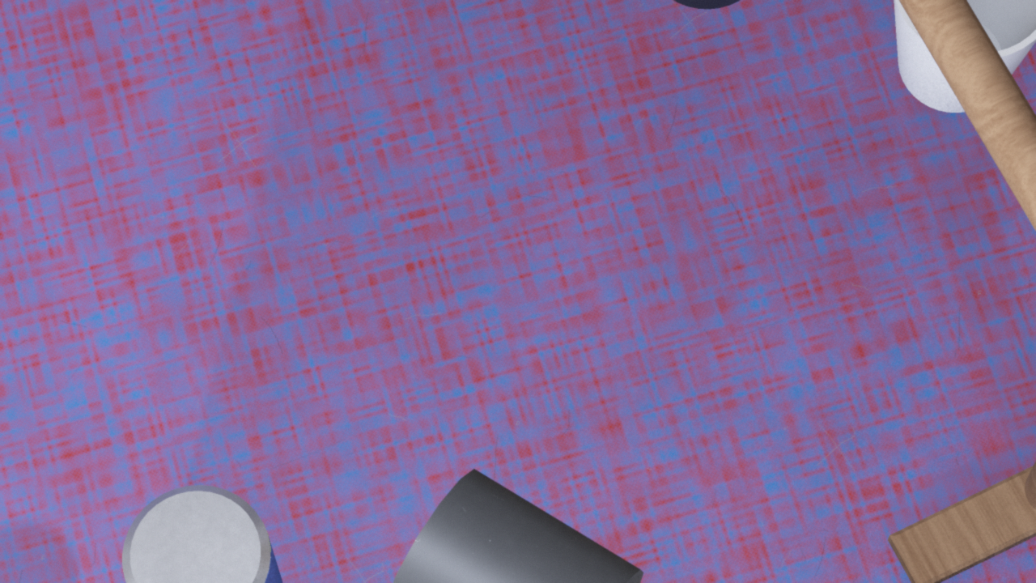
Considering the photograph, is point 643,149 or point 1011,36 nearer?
point 1011,36

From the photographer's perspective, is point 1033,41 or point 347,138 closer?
point 1033,41

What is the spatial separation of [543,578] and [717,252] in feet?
1.66

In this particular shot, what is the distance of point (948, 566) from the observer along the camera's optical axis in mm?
1474

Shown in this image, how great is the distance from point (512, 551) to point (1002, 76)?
367mm

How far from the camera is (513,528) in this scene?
1.07 metres

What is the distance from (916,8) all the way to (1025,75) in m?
0.27

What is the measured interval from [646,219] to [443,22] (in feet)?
0.49

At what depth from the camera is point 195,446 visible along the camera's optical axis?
1.51 m

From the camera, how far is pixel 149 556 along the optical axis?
4.483 feet

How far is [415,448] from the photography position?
1511mm

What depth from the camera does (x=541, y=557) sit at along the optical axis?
1066 millimetres

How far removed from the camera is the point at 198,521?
137.2 centimetres

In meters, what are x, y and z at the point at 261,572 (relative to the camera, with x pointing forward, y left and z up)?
(1.365, 0.114, -0.124)

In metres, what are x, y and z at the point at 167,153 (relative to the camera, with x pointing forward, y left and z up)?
(1.567, 0.178, 0.070)

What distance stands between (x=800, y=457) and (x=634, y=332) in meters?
0.10

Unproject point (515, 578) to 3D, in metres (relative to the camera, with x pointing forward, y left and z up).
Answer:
(1.062, 0.001, -0.099)

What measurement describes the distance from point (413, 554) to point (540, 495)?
0.44 metres

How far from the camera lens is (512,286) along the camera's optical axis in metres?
1.54

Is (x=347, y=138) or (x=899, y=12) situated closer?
(x=899, y=12)

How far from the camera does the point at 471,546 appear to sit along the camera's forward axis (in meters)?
1.07
